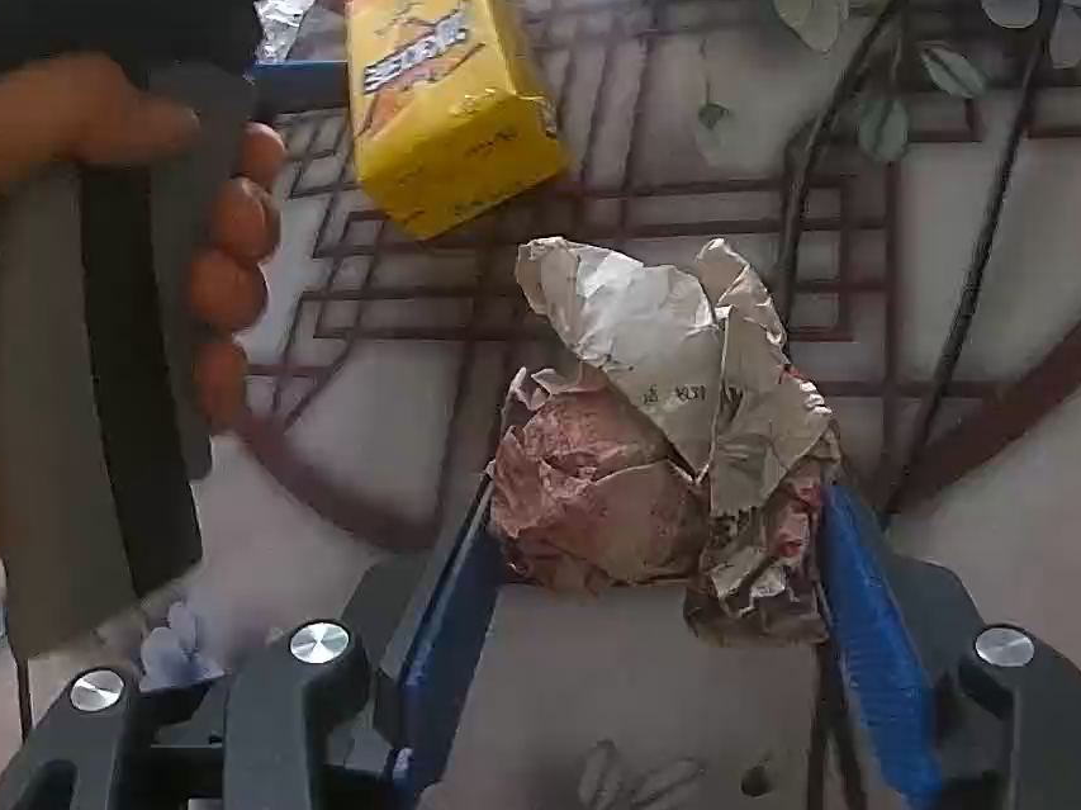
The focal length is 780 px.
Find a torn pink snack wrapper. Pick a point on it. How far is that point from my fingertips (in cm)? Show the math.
Where the fingertips would meet: at (665, 520), depth ≈ 12.9 cm
Torn pink snack wrapper: at (690, 392), depth ≈ 11.1 cm
Ahead = object depth - fingertip depth = 11.1 - 12.9 = -1.8 cm
Right of the fingertips ≈ 0.3 cm
Down from the fingertips ≈ -2.4 cm
Distance = sqrt(ahead^2 + right^2 + down^2) = sqrt((-1.8)^2 + 0.3^2 + (-2.4)^2) = 3.0 cm
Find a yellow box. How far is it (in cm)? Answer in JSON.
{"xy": [450, 105], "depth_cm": 21.4}
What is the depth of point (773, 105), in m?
0.229
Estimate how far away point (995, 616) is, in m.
0.155
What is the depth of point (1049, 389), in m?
0.171
